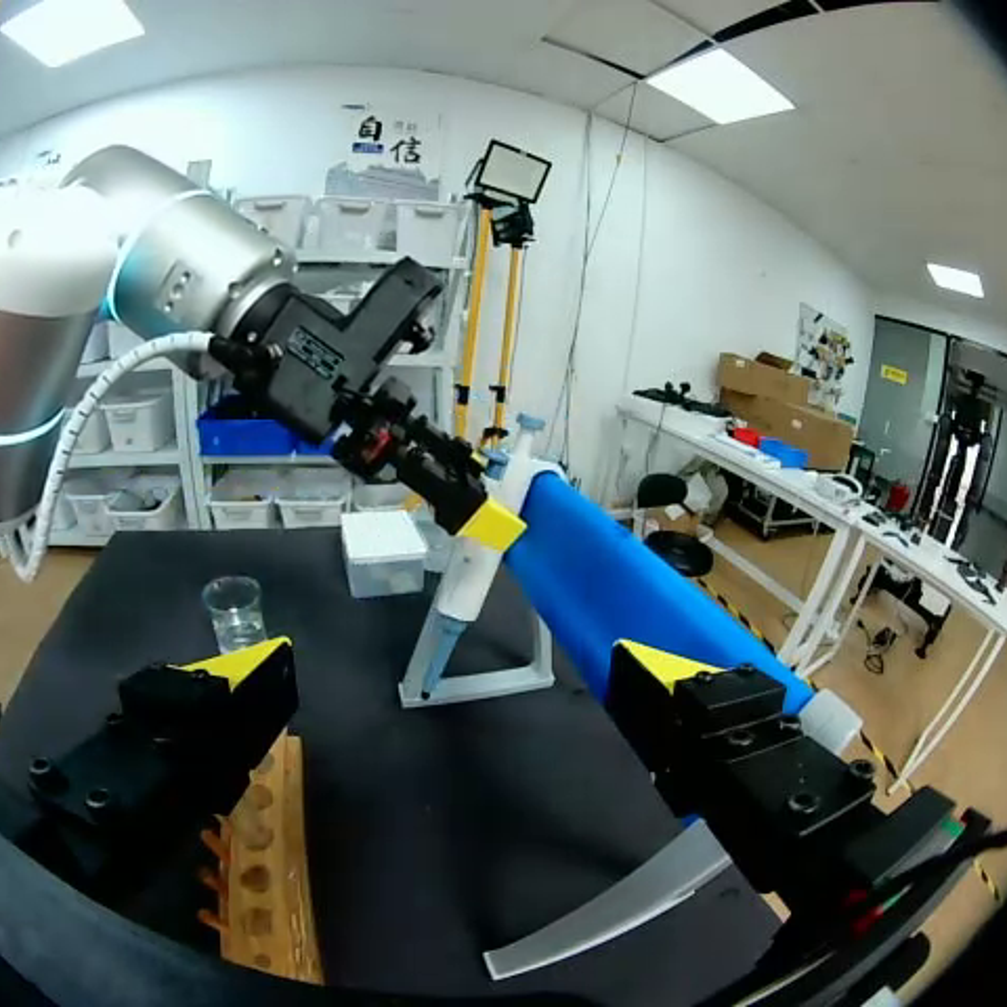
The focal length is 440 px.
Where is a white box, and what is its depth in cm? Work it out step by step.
Pixel: (384, 544)
Endpoints: (345, 557), (426, 550)
Span in the image = √((426 − 345)² + (557 − 550)²) = 81 px
Physical span ≈ 10.6 cm
Depth = focal length × physical span ÷ span in the image = 440 × 10.6 ÷ 81 = 57.6 cm
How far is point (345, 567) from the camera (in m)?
0.635
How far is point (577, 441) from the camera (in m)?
2.736
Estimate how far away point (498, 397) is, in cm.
201.8
